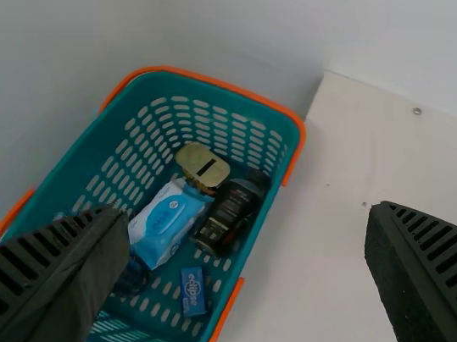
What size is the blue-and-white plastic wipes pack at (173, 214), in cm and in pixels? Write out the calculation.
Physical size ≈ 14.1 cm
Edges: (136, 254), (196, 191)
Apparent size = sqrt((196 - 136)^2 + (254 - 191)^2) = 87 px
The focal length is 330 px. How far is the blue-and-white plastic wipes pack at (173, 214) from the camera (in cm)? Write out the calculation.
Distance = focal length * physical size / apparent size = 330 * 14.1 / 87 = 53.5 cm
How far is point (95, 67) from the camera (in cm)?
52.0
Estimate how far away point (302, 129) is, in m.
0.45
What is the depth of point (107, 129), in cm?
44.4
